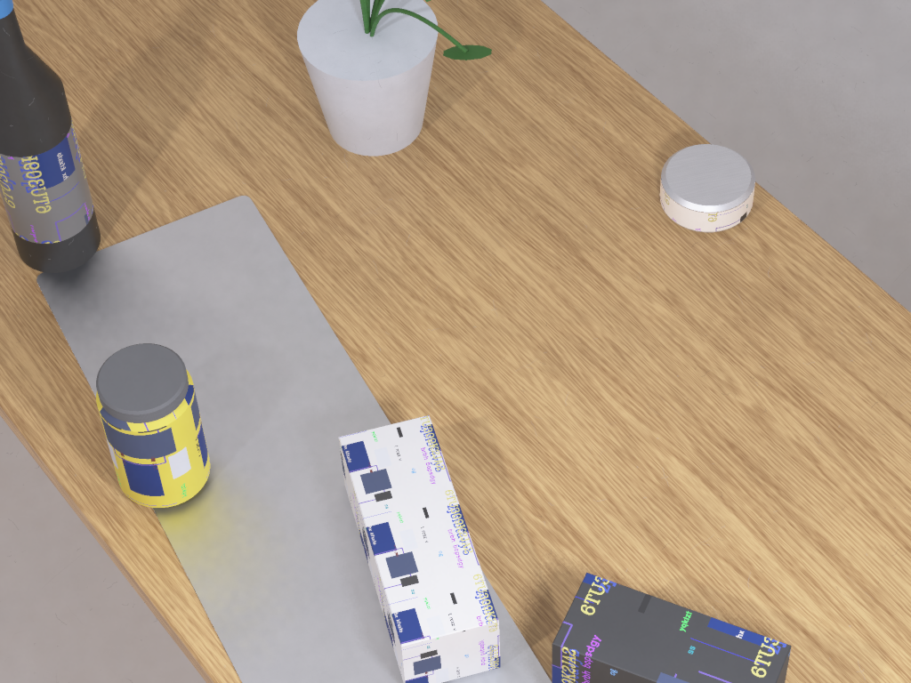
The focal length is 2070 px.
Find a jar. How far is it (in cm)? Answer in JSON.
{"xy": [152, 425], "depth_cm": 161.7}
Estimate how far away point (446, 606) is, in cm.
155.6
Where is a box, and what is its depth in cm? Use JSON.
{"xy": [420, 553], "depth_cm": 158.7}
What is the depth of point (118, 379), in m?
1.625
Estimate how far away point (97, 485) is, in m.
1.725
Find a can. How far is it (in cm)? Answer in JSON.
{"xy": [707, 188], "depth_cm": 186.5}
